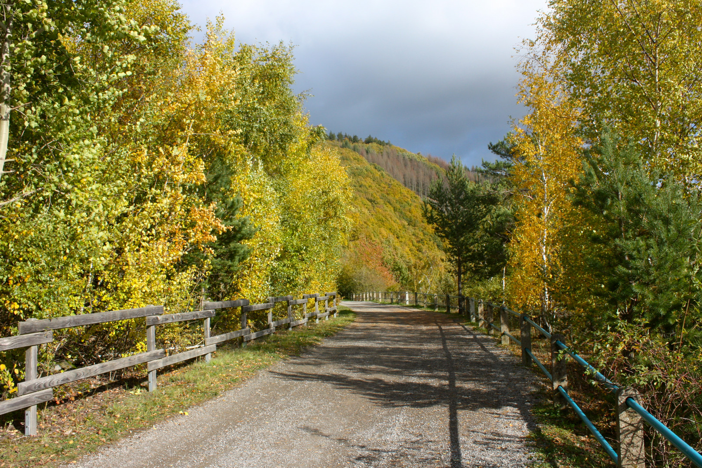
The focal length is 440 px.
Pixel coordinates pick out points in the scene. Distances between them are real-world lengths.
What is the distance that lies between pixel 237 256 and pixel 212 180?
7.61 feet

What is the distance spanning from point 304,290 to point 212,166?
662cm

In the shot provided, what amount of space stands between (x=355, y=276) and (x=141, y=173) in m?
46.5

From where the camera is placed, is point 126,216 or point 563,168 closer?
point 126,216

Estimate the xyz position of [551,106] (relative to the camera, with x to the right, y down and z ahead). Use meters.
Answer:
(6.88, -4.36, 15.15)

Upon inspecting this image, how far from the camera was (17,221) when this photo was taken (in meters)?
5.39

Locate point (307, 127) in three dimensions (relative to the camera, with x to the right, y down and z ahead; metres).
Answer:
(-2.22, -5.49, 22.83)

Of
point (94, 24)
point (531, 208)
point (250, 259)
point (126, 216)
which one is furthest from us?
point (531, 208)

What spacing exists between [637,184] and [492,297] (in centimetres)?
2090

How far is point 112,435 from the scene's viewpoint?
4.94 m

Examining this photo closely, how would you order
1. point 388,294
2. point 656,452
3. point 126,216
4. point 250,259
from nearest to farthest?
point 656,452 < point 126,216 < point 250,259 < point 388,294

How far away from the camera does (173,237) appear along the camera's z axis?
8.30m

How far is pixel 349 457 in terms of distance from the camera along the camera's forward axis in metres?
4.48

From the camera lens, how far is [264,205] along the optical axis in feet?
42.7

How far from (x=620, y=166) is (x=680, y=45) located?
218 inches

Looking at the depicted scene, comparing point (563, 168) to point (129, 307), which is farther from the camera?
point (563, 168)

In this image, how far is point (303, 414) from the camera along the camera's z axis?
586 centimetres

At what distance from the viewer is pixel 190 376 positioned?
738 centimetres

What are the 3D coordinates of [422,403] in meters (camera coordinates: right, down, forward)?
(1.01, 2.40, 6.27)

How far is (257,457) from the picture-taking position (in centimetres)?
449

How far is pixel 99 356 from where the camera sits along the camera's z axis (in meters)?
7.08

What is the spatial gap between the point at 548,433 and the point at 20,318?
705 cm

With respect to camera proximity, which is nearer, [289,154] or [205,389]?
[205,389]
